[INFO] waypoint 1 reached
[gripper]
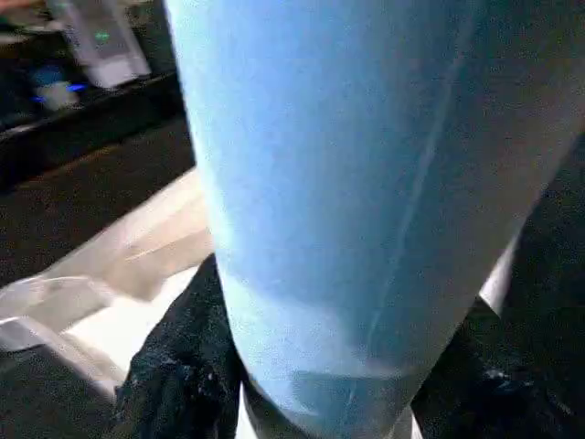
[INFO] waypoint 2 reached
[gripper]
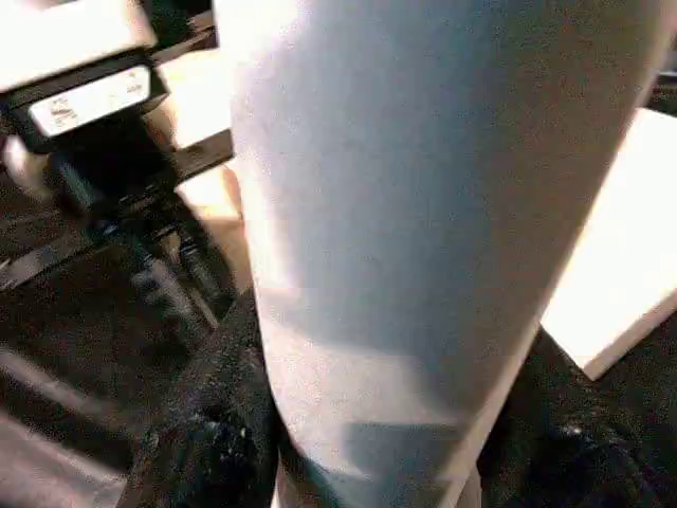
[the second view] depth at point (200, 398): 68mm
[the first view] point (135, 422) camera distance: 56mm
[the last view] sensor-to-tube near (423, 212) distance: 43mm
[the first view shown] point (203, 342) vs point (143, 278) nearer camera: point (203, 342)
